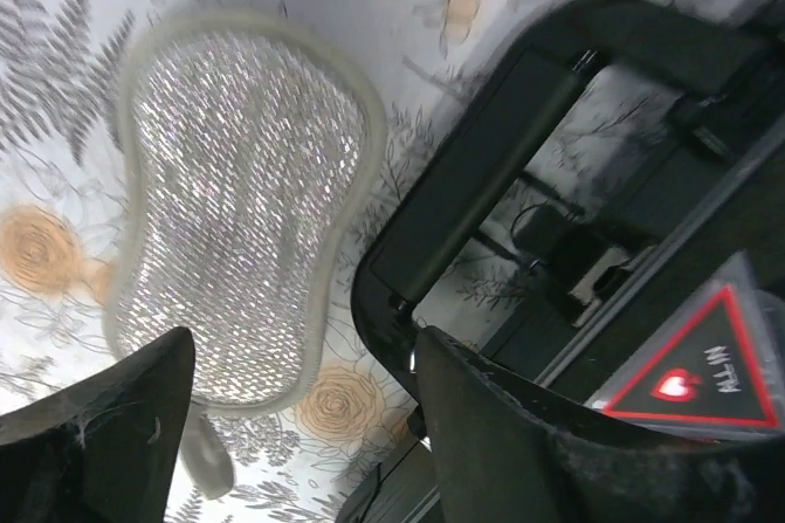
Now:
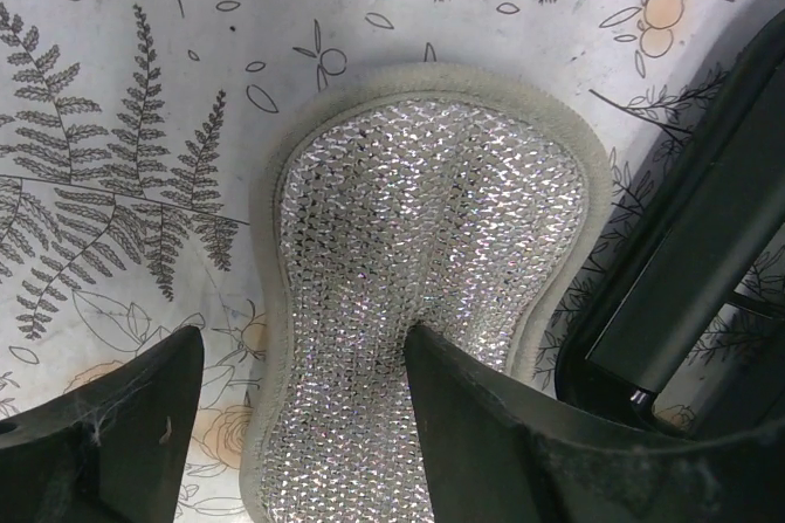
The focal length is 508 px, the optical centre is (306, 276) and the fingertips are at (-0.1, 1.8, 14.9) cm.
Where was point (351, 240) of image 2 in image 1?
[196, 132]
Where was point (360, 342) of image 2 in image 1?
[197, 220]
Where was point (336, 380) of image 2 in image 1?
[175, 245]
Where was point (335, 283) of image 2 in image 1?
[178, 166]
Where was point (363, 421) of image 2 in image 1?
[199, 285]
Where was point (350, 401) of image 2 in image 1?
[188, 266]
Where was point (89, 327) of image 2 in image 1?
[19, 175]
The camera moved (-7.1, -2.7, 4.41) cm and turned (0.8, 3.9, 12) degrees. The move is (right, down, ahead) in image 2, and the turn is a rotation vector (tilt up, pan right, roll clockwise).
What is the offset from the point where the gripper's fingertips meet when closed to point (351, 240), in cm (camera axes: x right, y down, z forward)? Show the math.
Same point in image 1: (196, 132)
Lens distortion: small
With the camera's turn undone = (196, 132) rotated by (-0.8, -3.9, -12) degrees = (132, 167)
Shift in x = 132 - 351 = -219 px
Pixels from centre = 132 - 306 = -174 px
Depth = (focal length · move right - pixels from centre · move ahead) / shift = (508 · (-7.1) - (-174) · 4.41) / (-219) = (-3606.8 - (-767.34)) / (-219) = -2839.46 / (-219) = 13.0 cm
Right of the camera = (x - centre x) · depth / focal length = (351 - 306) · 13.0 / 508 = 1.2 cm
Down from the camera = (y - centre y) · depth / focal length = (240 - 276) · 13.0 / 508 = -0.9 cm
Offset = (right, down, depth) - fingertips = (1.2, -0.9, 13.0) - (-0.1, 1.8, 14.9) = (1.3, -2.7, -1.9) cm
Would closing now pinch that exact spot? no
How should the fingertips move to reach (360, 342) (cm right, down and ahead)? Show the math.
Same point in image 1: (197, 220)
Lens distortion: small
With the camera's turn undone = (197, 220) rotated by (-0.8, -3.9, -12) degrees = (152, 254)
Shift in x = 152 - 360 = -208 px
Pixels from centre = 152 - 306 = -154 px
Depth = (focal length · move right - pixels from centre · move ahead) / shift = (508 · (-7.1) - (-154) · 4.41) / (-208) = (-3606.8 - (-679.14)) / (-208) = -2927.66 / (-208) = 14.1 cm
Right of the camera = (x - centre x) · depth / focal length = (360 - 306) · 14.1 / 508 = 1.5 cm
Down from the camera = (y - centre y) · depth / focal length = (342 - 276) · 14.1 / 508 = 1.8 cm
Offset = (right, down, depth) - fingertips = (1.5, 1.8, 14.1) - (-0.1, 1.8, 14.9) = (1.6, 0.0, -0.8) cm
Would closing now pinch that exact spot? yes
